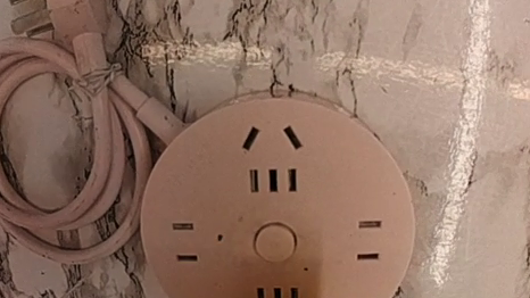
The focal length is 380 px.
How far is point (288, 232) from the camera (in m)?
0.132
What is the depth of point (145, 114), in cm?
13.5
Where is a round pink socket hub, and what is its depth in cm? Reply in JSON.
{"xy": [276, 199], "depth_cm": 12.9}
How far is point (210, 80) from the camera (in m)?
0.146
